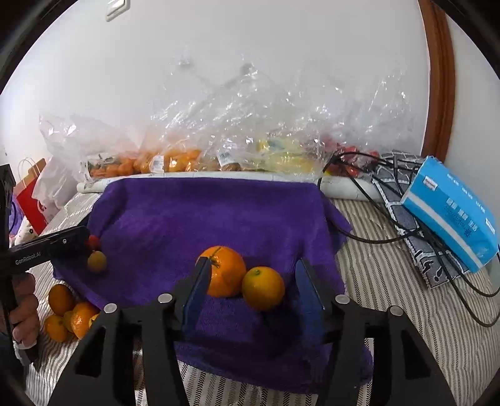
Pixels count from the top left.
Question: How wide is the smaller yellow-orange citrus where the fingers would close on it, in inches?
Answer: About 1.3 inches

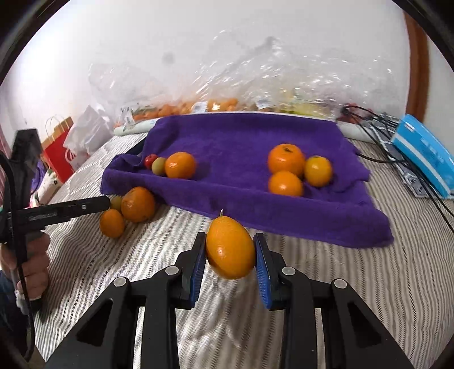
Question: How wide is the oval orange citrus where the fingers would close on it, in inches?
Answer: About 1.5 inches

